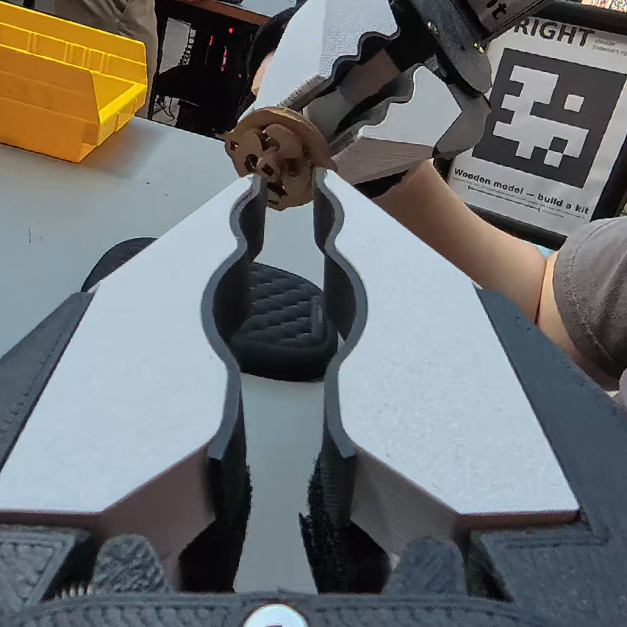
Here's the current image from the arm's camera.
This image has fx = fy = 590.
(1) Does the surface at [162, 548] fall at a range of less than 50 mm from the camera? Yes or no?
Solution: No.
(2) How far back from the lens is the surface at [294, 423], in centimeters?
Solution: 37.5 cm.
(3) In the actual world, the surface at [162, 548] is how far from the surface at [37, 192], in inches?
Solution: 20.5 in.
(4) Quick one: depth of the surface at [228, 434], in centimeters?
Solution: 7.5 cm.
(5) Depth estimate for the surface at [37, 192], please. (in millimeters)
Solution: 519 mm.
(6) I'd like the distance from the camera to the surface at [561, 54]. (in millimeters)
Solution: 717 mm.
